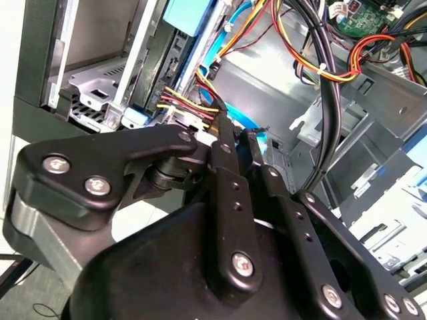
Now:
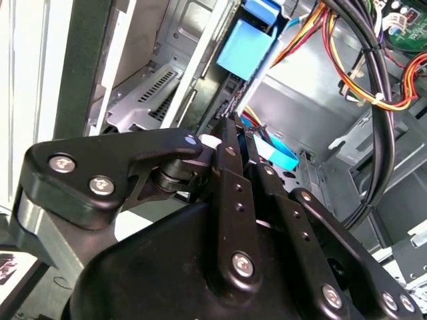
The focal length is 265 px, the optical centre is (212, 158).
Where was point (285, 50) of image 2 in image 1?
[240, 32]
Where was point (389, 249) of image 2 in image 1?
[338, 208]
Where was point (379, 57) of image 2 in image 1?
[322, 33]
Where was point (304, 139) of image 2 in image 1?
[272, 128]
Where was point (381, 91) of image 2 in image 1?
[325, 63]
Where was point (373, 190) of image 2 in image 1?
[323, 155]
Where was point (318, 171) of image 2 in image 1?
[285, 158]
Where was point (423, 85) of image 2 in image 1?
[371, 67]
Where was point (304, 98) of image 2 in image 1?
[269, 87]
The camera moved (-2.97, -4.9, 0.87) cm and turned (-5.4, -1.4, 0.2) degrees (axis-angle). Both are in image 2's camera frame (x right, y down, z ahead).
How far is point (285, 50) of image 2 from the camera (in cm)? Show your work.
In image 1: (240, 32)
Lens distortion: small
With the camera's turn undone = (240, 32) rotated by (5.4, 1.4, -0.2) degrees = (248, -1)
Shift in y = -1 − 50 = -51 px
Pixels from centre = -1 − 158 = -159 px
Depth = (focal length × move down − pixels from centre × move ahead) ÷ shift = (265 × (-4.9) − (-159) × 0.87) ÷ (-51) = (-1298.5 − (-138.33)) ÷ (-51) = -1160.17 ÷ (-51) = 22.7 cm
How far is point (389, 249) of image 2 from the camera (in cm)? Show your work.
In image 1: (338, 208)
Lens distortion: small
With the camera's turn undone = (338, 208) rotated by (5.4, 1.4, -0.2) degrees = (344, 183)
Shift in y = 183 − 249 = -66 px
Pixels from centre = 183 − 158 = 25 px
Depth = (focal length × move down − pixels from centre × move ahead) ÷ shift = (265 × (-4.9) − 25 × 0.87) ÷ (-66) = (-1298.5 − 21.75) ÷ (-66) = -1320.25 ÷ (-66) = 20.0 cm
